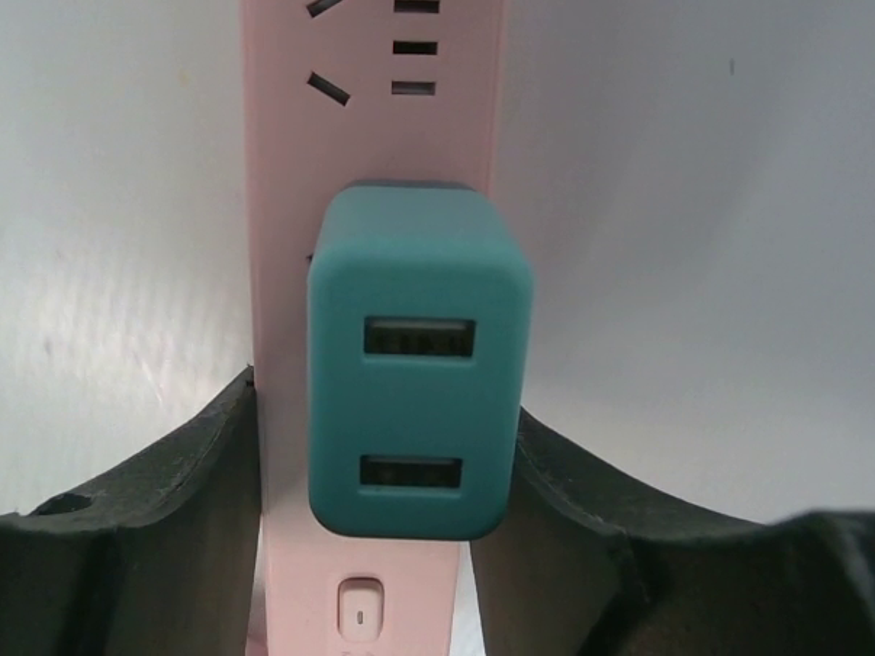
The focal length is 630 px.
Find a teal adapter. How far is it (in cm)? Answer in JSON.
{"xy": [421, 279], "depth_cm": 7.8}
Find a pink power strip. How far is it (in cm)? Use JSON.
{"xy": [370, 31], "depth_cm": 10.0}
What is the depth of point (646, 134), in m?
0.137
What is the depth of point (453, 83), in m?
0.103
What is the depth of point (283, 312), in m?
0.117
